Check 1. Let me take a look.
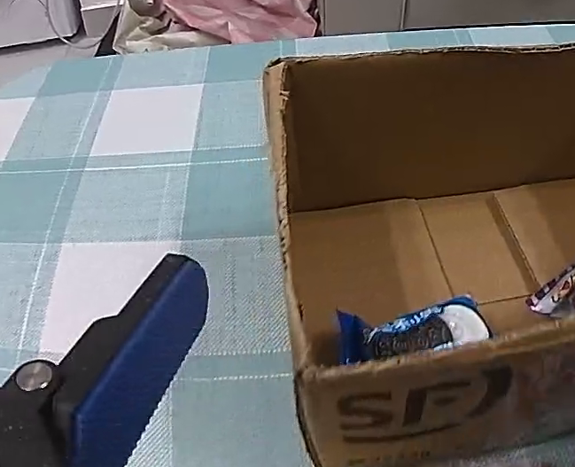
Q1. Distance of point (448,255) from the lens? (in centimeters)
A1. Around 27.6 cm.

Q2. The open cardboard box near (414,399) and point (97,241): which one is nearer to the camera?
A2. The open cardboard box near (414,399).

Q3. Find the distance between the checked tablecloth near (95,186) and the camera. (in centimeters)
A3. Around 34.6 cm.

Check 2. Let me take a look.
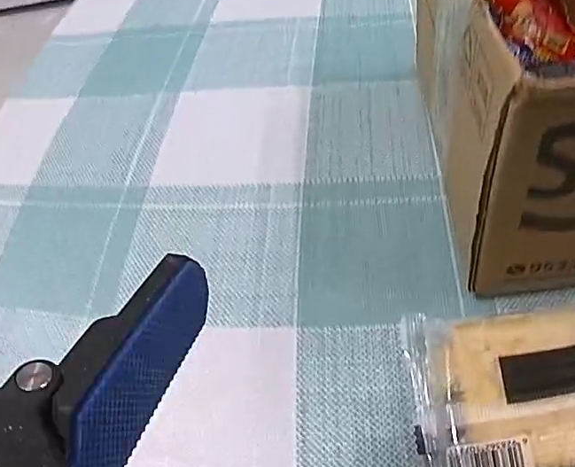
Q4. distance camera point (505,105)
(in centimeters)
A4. Around 12.5 cm.

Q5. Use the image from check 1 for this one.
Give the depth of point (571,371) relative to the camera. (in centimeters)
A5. Around 14.9 cm.

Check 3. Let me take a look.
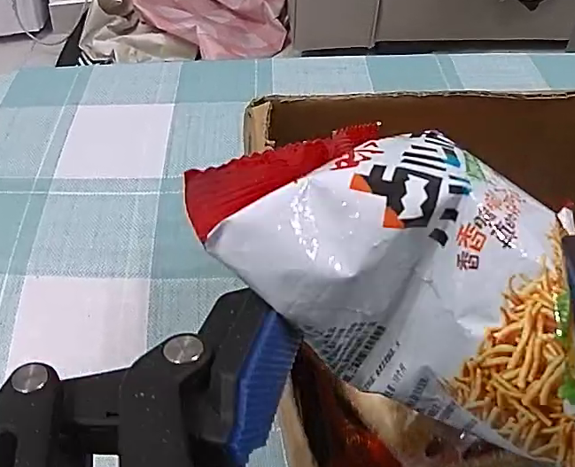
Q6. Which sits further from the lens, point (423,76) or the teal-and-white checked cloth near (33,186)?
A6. Point (423,76).

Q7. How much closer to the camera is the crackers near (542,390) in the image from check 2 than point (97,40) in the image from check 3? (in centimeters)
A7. 106.2 cm.

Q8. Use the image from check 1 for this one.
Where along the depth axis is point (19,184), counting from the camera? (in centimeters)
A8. Around 35.1 cm.

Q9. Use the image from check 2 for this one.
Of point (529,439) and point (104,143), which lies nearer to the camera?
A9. Point (529,439).

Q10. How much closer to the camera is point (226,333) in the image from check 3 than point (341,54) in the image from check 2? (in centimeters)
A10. 21.1 cm.

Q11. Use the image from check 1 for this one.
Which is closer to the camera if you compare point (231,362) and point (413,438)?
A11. Point (413,438).

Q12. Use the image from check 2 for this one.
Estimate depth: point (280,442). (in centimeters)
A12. Around 18.0 cm.

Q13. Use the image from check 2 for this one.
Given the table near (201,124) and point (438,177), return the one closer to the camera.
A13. Point (438,177).

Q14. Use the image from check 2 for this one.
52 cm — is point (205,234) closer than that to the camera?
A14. Yes.

